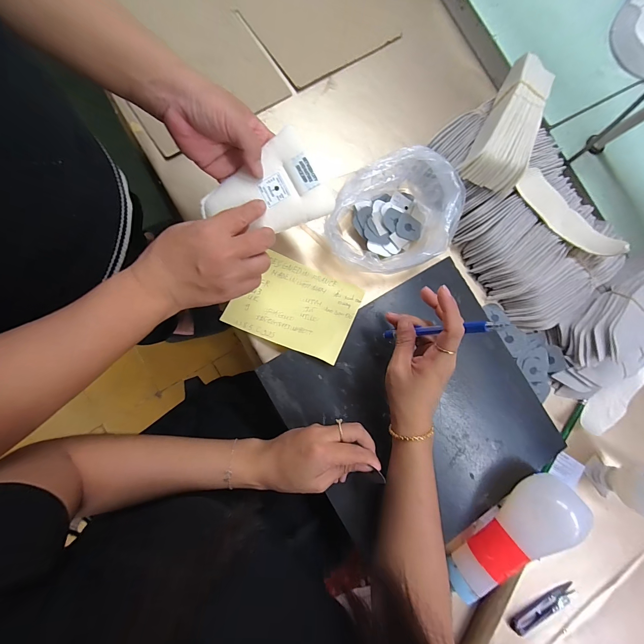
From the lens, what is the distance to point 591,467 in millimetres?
444

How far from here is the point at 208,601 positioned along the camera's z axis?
0.549 ft

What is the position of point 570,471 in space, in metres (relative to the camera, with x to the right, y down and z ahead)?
(0.346, 0.208, 0.432)

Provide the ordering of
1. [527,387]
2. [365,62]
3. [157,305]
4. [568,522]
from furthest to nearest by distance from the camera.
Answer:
[365,62]
[527,387]
[568,522]
[157,305]

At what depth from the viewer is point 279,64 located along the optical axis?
1.473 ft

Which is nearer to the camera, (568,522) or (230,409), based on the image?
(568,522)

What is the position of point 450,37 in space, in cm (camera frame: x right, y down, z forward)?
(20.0, -44.2, 48.2)

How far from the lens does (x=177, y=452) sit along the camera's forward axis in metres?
0.326

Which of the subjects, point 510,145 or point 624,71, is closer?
point 510,145

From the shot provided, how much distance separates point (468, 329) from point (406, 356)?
65mm

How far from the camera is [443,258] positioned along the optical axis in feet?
1.403

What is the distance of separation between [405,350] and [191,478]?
257mm

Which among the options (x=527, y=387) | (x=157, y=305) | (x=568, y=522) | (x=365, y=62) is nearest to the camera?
(x=157, y=305)

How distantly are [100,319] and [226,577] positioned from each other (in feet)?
0.683

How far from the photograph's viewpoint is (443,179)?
0.380 metres

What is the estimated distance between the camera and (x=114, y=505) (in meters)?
0.294

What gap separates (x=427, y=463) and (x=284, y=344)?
0.209 metres

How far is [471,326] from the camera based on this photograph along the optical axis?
0.929 feet

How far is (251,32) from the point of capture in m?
0.451

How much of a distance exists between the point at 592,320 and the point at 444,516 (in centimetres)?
31.9

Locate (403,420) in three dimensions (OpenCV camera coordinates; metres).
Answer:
(0.083, 0.100, 0.316)

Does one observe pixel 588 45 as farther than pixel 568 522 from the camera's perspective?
Yes

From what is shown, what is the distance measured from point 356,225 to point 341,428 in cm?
26.3
